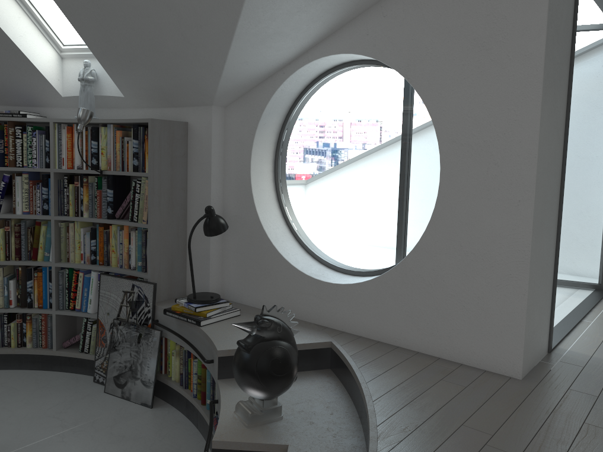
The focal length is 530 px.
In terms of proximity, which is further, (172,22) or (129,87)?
(129,87)

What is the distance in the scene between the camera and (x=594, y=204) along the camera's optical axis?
24.1m

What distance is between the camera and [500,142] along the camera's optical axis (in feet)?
8.86

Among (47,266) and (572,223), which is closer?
(47,266)

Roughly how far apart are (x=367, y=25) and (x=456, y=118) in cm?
82

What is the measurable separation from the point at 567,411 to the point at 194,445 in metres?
2.14

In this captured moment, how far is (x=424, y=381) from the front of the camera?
2.68 meters

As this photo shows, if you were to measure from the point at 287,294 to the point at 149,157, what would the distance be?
1399mm

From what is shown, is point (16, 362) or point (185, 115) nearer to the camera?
point (185, 115)

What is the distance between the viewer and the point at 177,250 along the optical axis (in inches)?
160

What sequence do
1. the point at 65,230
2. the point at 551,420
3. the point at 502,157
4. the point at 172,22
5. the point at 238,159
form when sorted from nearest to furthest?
the point at 551,420
the point at 502,157
the point at 172,22
the point at 238,159
the point at 65,230

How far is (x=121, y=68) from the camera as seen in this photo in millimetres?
3812

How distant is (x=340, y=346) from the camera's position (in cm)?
314

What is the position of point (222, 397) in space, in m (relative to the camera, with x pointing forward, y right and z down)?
(2.82, -0.42, 0.91)

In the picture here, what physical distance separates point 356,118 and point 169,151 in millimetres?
30863

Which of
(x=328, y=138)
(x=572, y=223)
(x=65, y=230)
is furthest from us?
(x=328, y=138)

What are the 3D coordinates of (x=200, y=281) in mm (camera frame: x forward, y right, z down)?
(4073, -778, 425)

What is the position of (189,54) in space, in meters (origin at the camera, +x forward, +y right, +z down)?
(3.32, -0.72, -1.10)

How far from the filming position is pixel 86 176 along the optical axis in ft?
13.6

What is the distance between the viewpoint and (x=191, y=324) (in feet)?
11.6

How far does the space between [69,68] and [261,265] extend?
228 cm

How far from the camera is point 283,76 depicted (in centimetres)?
357

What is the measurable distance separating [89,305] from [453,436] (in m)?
3.12
